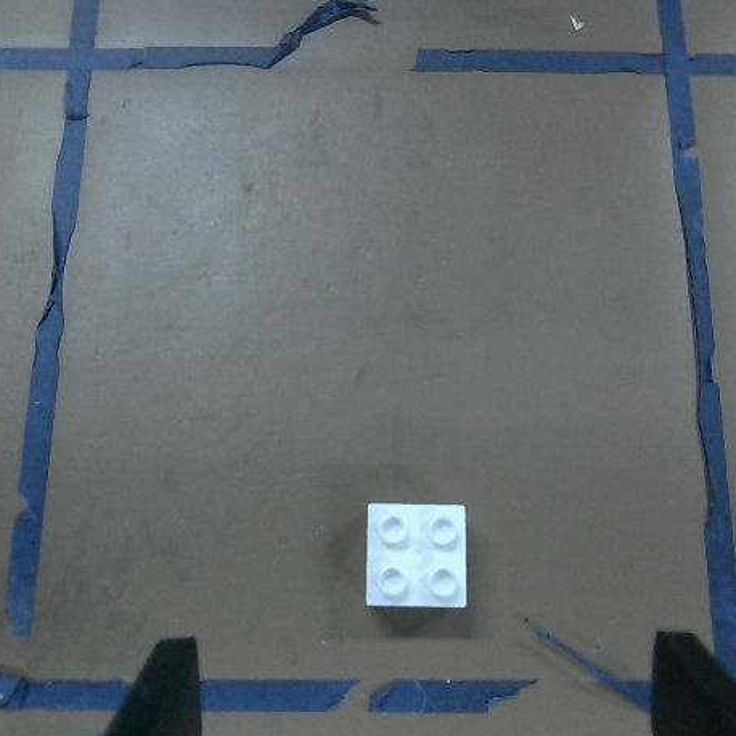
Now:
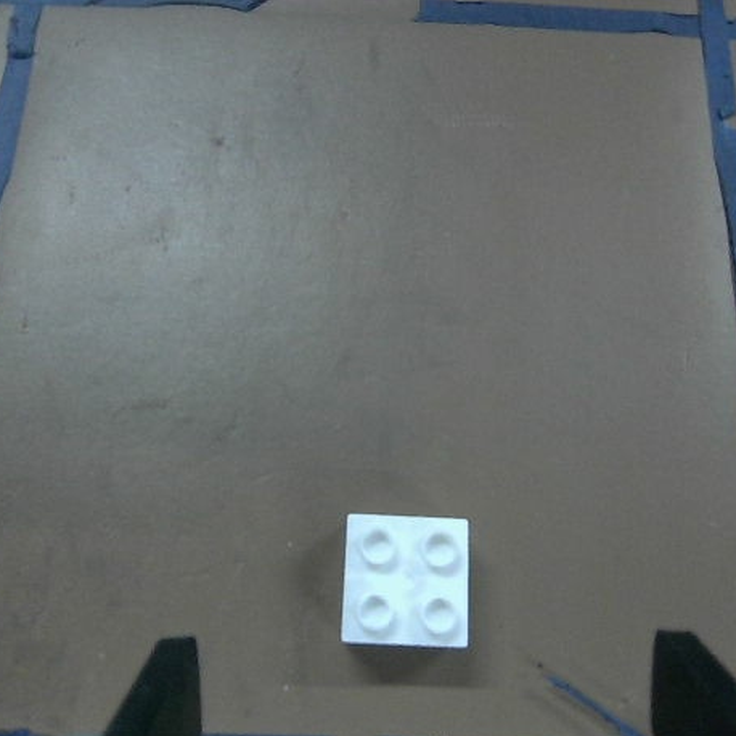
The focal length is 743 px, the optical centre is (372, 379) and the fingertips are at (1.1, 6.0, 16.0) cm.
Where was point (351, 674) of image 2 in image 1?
[374, 629]
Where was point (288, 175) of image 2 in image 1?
[308, 215]
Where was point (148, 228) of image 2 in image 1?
[193, 266]
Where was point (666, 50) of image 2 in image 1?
[633, 88]
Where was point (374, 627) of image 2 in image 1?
[392, 593]
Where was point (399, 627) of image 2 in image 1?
[411, 593]
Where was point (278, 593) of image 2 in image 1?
[314, 567]
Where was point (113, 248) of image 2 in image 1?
[165, 284]
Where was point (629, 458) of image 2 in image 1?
[599, 449]
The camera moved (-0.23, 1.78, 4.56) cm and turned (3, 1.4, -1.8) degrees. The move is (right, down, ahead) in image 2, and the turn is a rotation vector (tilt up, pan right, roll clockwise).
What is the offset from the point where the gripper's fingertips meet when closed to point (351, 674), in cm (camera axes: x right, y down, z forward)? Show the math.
Same point in image 1: (374, 629)
Lens distortion: small
With the camera's turn undone = (374, 629) rotated by (-3, -1.4, 1.8) degrees = (347, 673)
Parallax in x = 347 - 351 = -4 px, too small to triangulate
Depth: about 20.2 cm
Right of the camera = (x - centre x) * depth / focal length = (351 - 372) * 20.2 / 743 = -0.6 cm
Down from the camera = (y - centre y) * depth / focal length = (674 - 379) * 20.2 / 743 = 8.0 cm
Offset = (right, down, depth) - fingertips = (-0.6, 8.0, 20.2) - (1.1, 6.0, 16.0) = (-1.7, 2.0, 4.2) cm
Between the fingers? no
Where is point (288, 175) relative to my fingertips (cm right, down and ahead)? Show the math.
Same point in image 1: (308, 215)
Lens distortion: small
With the camera's turn undone = (308, 215) rotated by (-3, -1.4, 1.8) degrees = (295, 253)
Parallax in y = 253 - 175 = 78 px
Pixels from centre = 253 - 379 = -126 px
Depth = (focal length * move down - pixels from centre * move ahead) / parallax = (743 * 1.78 - (-126) * 4.56) / 78 = (1322.54 - (-574.56)) / 78 = 1897.1 / 78 = 24.3 cm
Right of the camera = (x - centre x) * depth / focal length = (288 - 372) * 24.3 / 743 = -2.7 cm
Down from the camera = (y - centre y) * depth / focal length = (175 - 379) * 24.3 / 743 = -6.7 cm
Offset = (right, down, depth) - fingertips = (-2.7, -6.7, 24.3) - (1.1, 6.0, 16.0) = (-3.8, -12.7, 8.3) cm
Between the fingers? no
